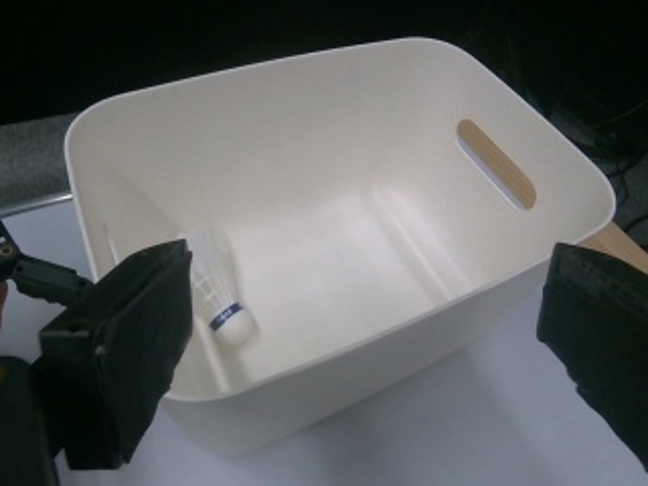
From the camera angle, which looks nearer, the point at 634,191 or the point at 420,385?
the point at 420,385

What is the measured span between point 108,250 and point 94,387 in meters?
0.18

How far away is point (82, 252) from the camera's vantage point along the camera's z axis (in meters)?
0.35

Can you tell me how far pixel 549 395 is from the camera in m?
0.32

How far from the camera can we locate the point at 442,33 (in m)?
1.43

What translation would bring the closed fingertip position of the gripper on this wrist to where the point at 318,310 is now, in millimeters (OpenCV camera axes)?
(-12, 46, 226)

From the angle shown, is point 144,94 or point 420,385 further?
point 420,385

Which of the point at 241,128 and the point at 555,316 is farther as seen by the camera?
the point at 241,128

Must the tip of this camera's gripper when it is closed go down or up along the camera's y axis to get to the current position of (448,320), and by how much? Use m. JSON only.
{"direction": "down", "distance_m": 0.031}

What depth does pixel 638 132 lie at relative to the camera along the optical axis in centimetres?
134.8

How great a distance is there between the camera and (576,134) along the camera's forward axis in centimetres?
149.2

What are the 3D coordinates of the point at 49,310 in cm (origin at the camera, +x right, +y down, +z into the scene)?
(-20.1, 5.0, 31.9)

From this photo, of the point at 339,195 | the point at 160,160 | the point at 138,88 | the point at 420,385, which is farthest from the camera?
the point at 138,88

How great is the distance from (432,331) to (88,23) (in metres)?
1.18

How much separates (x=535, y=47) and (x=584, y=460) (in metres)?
1.33

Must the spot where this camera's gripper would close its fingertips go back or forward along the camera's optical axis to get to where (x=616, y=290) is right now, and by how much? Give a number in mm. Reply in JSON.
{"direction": "back", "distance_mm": 39}

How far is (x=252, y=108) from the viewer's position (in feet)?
0.95

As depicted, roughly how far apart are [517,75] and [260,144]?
1330 mm

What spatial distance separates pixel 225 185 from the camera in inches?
12.89

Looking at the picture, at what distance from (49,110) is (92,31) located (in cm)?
26.5

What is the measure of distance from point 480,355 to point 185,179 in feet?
0.82

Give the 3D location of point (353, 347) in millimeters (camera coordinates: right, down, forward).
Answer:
(11, 40, 170)

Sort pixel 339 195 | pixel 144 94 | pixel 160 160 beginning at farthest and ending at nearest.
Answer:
pixel 339 195
pixel 160 160
pixel 144 94

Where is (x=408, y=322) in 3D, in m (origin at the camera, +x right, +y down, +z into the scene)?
(0.034, 0.032, 0.178)

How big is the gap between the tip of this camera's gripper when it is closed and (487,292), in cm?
10.8

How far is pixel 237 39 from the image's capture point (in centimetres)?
120.5

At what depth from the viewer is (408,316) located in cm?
34.1
